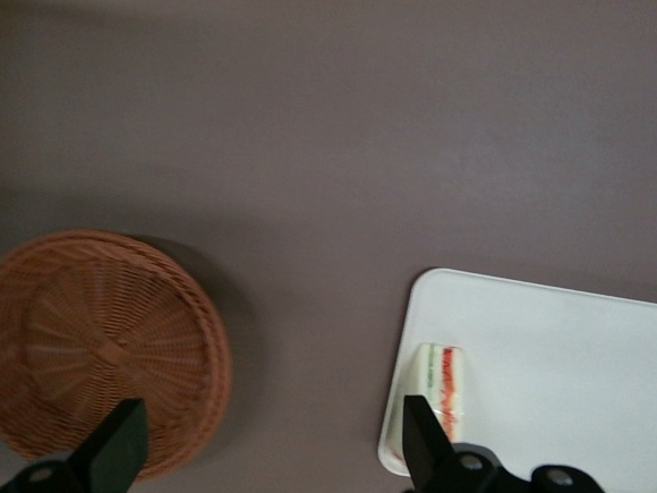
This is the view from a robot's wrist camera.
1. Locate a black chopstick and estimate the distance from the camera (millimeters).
I don't see the black chopstick anywhere in the frame.
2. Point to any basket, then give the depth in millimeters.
(91, 347), 513 mm
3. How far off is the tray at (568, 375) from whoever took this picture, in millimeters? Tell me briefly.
Looks like 517 mm.
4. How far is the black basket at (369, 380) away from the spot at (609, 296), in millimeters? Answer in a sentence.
I'd need a view that shows the black basket, and this one doesn't.
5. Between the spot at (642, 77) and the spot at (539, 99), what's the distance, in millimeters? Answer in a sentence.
That's roughly 110 mm.
